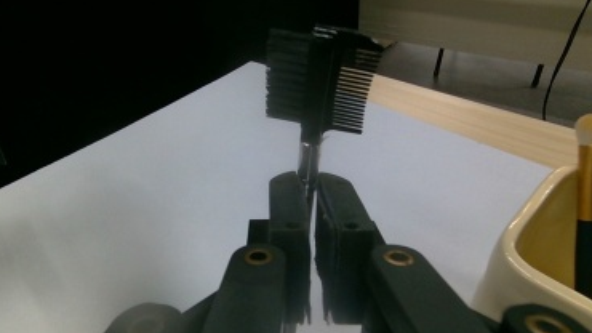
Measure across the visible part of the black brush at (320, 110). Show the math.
Physical size ≈ 2.5 cm
Endpoints: (268, 110), (364, 110)
Size in pixels = 364 − 268 = 96 px
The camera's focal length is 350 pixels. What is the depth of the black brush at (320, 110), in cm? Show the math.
Distance = focal length × physical size ÷ size in pixels = 350 × 2.5 ÷ 96 = 9.1 cm
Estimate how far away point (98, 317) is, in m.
0.28
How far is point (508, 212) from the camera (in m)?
0.28
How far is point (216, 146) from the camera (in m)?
0.43
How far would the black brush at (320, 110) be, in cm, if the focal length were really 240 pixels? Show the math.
Distance = focal length × physical size ÷ size in pixels = 240 × 2.5 ÷ 96 = 6.2 cm
